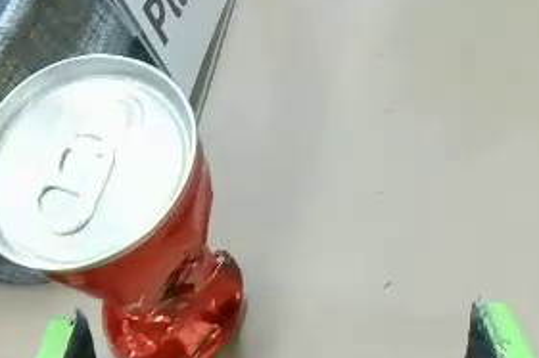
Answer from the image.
Please work out how wide the crushed red can is. I need it in cm. Round it. Tell me briefly. I'd put it at 4 centimetres.
